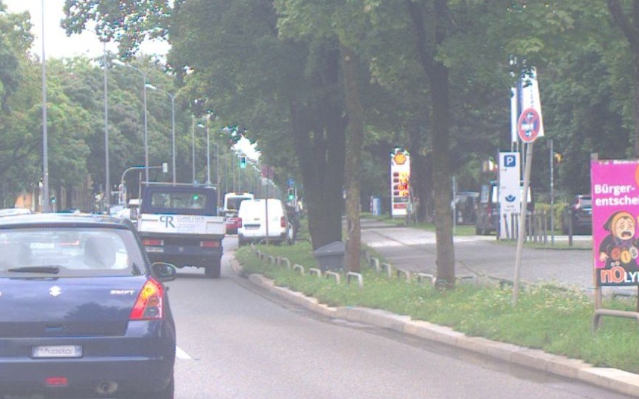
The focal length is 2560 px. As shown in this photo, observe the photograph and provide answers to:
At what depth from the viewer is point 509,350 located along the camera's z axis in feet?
87.3

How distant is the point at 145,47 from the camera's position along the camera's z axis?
6040 centimetres

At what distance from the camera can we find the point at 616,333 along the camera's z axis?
79.2 feet

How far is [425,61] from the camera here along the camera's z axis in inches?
1437

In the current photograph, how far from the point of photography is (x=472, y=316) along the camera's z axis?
31.1 m

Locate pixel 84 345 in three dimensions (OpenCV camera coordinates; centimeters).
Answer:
(-155, 96, 1686)

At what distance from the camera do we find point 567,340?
25788mm

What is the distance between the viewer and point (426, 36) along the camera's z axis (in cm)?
3568

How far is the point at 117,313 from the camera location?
1700 centimetres

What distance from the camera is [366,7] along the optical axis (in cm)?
3595
